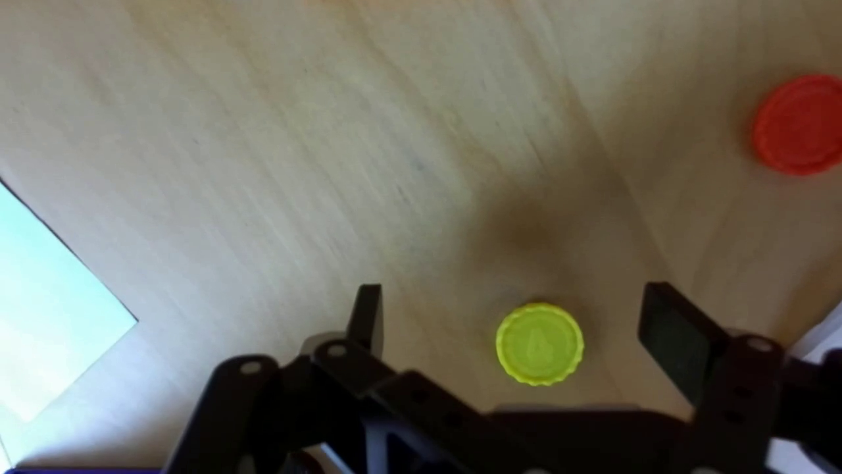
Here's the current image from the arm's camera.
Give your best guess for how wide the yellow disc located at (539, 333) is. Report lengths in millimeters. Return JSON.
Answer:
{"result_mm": 32}
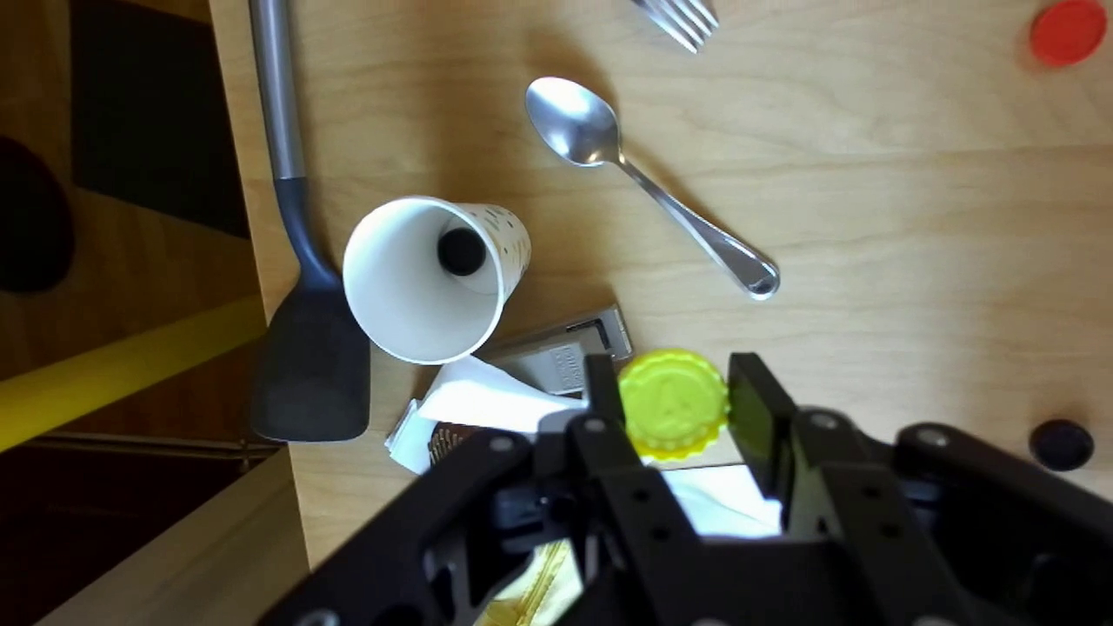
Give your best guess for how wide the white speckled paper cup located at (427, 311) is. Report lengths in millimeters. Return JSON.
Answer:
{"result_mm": 92}
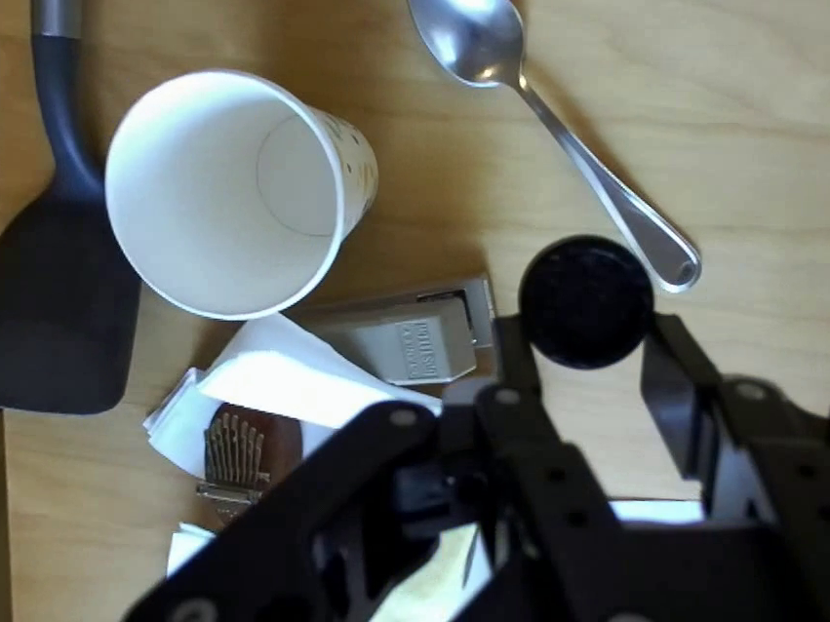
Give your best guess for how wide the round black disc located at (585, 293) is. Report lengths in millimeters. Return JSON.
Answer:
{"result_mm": 31}
